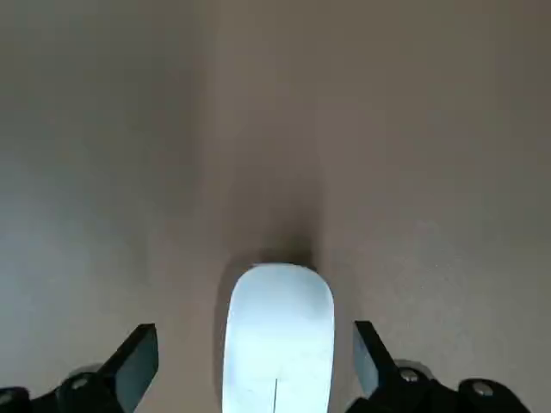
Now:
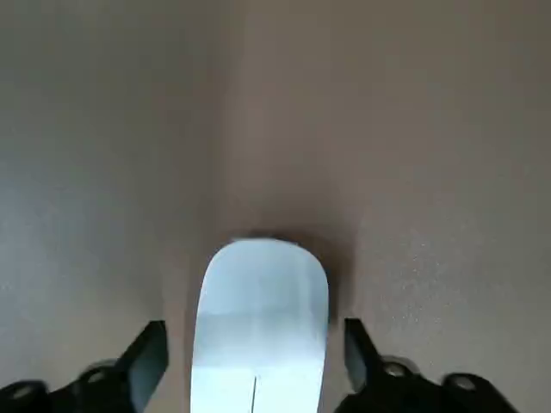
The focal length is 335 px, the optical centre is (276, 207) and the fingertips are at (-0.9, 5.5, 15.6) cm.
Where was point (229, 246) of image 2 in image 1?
[250, 271]
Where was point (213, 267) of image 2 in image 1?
[238, 289]
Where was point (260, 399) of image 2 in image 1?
[281, 397]
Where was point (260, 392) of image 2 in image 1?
[281, 392]
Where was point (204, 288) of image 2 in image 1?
[231, 310]
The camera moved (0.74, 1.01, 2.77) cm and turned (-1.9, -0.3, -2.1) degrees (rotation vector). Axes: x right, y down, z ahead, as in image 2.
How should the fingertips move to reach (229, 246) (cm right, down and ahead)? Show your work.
Match in image 1: (250, 271)
Lens distortion: small
Corrected for the turn = (250, 271) rotated by (1.9, 0.3, 2.1) degrees = (250, 259)
Shift in x = 250 - 229 = 21 px
Pixels from centre = 250 - 276 = -26 px
Depth = (focal length * move right - pixels from centre * move ahead) / shift = (335 * 0.74 - (-26) * 2.77) / 21 = (247.9 - (-72.02)) / 21 = 319.92 / 21 = 15.2 cm
Right of the camera = (x - centre x) * depth / focal length = (229 - 276) * 15.2 / 335 = -2.1 cm
Down from the camera = (y - centre y) * depth / focal length = (246 - 207) * 15.2 / 335 = 1.8 cm
From the fingertips = (right, down, depth) - fingertips = (-2.1, 1.8, 15.2) - (-0.9, 5.5, 15.6) = (-1.2, -3.7, -0.4) cm
Would the fingertips close on that exact spot? no
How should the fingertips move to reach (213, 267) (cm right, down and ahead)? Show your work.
Match in image 1: (238, 289)
Lens distortion: small
Corrected for the turn = (238, 289) rotated by (1.9, 0.3, 2.1) degrees = (237, 276)
Shift in x = 237 - 213 = 24 px
Pixels from centre = 237 - 276 = -39 px
Depth = (focal length * move right - pixels from centre * move ahead) / shift = (335 * 0.74 - (-39) * 2.77) / 24 = (247.9 - (-108.03)) / 24 = 355.93 / 24 = 14.8 cm
Right of the camera = (x - centre x) * depth / focal length = (213 - 276) * 14.8 / 335 = -2.8 cm
Down from the camera = (y - centre y) * depth / focal length = (267 - 207) * 14.8 / 335 = 2.7 cm
From the fingertips = (right, down, depth) - fingertips = (-2.8, 2.7, 14.8) - (-0.9, 5.5, 15.6) = (-1.9, -2.8, -0.8) cm
Would the fingertips close on that exact spot? no
